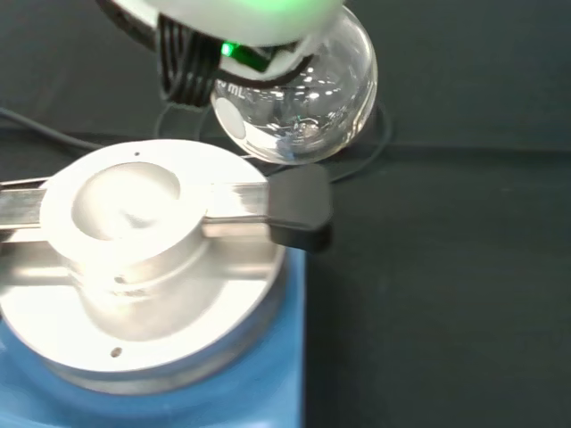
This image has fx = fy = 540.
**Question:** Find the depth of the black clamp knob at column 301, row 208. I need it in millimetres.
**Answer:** 246

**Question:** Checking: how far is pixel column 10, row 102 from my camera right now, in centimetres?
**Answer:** 49.0

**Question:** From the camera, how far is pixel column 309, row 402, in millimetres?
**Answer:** 305

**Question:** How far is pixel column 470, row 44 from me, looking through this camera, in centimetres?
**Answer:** 53.0

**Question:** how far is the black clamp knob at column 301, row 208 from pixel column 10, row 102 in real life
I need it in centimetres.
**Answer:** 36.5

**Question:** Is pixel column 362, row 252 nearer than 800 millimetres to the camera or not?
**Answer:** Yep

